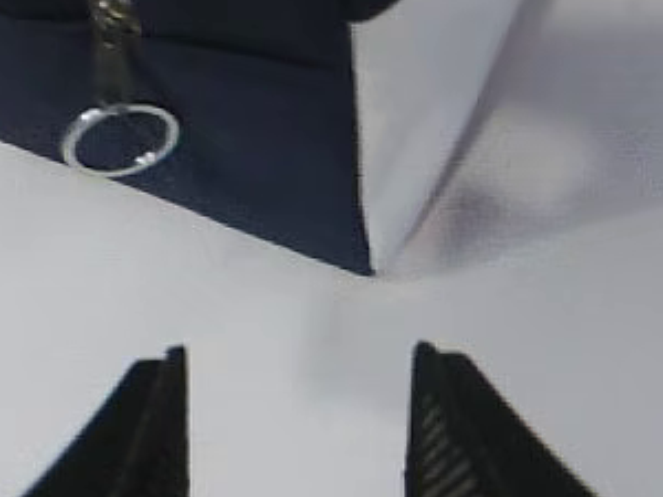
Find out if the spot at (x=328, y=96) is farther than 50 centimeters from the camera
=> No.
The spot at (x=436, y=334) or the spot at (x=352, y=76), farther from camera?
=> The spot at (x=436, y=334).
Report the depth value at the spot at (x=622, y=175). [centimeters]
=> 34.0 centimeters.
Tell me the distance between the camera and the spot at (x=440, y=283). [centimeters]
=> 32.4 centimeters.
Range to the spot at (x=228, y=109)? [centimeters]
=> 25.9 centimeters.
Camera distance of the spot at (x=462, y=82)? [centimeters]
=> 29.0 centimeters.
